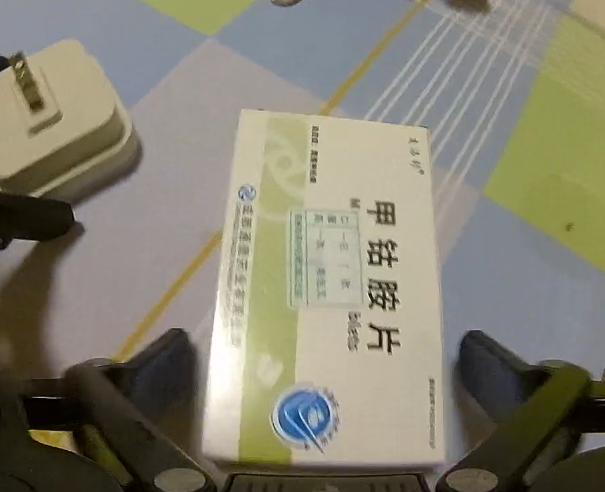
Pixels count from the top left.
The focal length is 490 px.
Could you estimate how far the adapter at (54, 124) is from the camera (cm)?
16.3 centimetres.
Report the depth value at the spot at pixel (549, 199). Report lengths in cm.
20.3 centimetres.
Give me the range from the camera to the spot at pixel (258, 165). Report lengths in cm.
16.7 centimetres.
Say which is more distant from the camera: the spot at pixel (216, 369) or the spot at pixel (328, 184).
The spot at pixel (328, 184).
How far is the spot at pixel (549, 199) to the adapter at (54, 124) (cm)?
20.7 centimetres.
